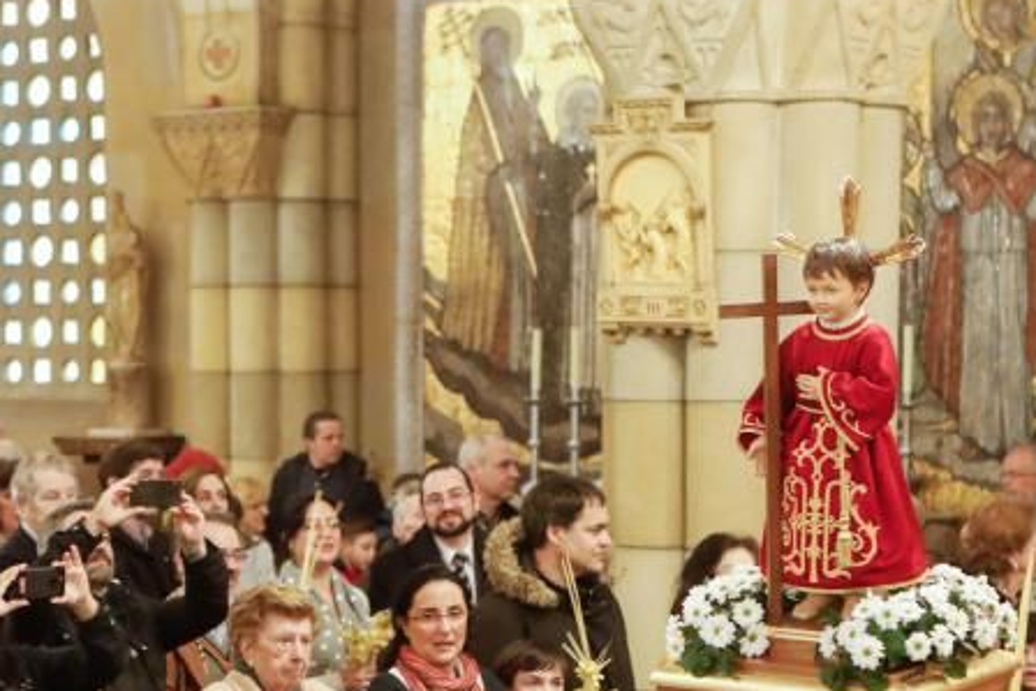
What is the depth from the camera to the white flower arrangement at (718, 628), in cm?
612.5
